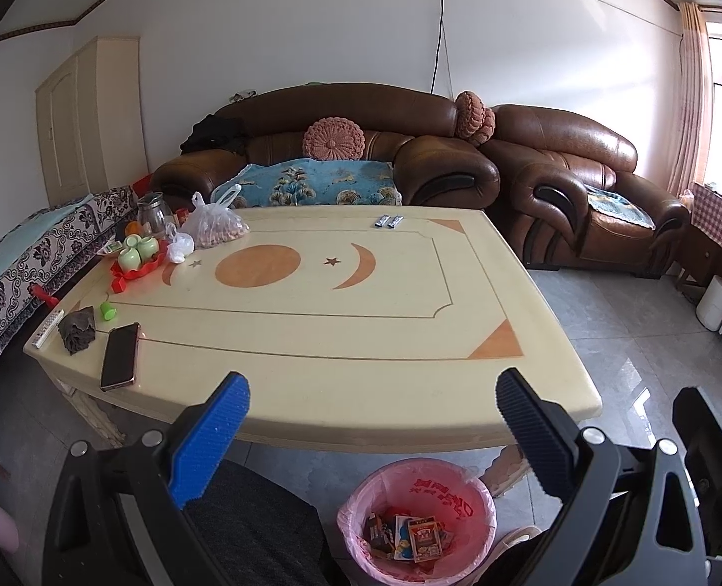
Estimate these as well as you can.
Please verify whether the lens is less than 3.3 feet from pixel (220, 62). (Y/N)
Answer:
N
Camera-to-pixel (495, 69) range, in feet? Round it. Spell it out.
Answer:
Five feet
I'd like to know the distance between pixel (587, 353) and pixel (292, 451). (Unit: feet) Round it. Spell it out.
Answer:
Four feet
how far away is pixel (220, 62) from pixel (587, 110)
(Unit: feet) Round it. Spell it out.
Answer:
Nine feet
